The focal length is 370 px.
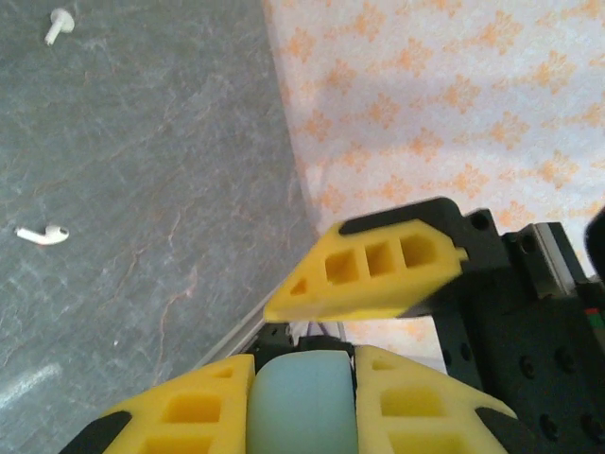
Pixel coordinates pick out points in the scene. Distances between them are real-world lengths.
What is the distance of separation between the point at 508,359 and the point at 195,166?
1.260 ft

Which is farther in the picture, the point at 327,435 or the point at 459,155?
the point at 459,155

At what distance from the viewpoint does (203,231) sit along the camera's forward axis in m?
0.44

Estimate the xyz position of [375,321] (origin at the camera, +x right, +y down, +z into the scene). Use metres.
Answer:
(0.161, 0.193, 0.770)

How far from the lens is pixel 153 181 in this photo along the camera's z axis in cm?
37.8

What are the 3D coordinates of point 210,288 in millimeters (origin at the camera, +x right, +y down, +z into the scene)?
(-104, 72, 441)

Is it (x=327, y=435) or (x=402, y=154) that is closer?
(x=327, y=435)

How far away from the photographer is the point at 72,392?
28.8 cm

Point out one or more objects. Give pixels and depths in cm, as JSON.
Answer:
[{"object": "teal case", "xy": [302, 402], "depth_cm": 7.2}]

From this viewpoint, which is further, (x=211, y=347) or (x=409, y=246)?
(x=211, y=347)

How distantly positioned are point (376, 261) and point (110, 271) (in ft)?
0.92

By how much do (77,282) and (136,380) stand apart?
0.11 m

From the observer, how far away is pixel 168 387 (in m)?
0.07

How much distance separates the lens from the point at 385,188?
680 mm

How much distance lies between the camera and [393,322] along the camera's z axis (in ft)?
2.48

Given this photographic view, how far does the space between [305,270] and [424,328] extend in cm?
68.6

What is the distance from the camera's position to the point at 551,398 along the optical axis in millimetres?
105

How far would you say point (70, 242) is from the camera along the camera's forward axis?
11.67 inches
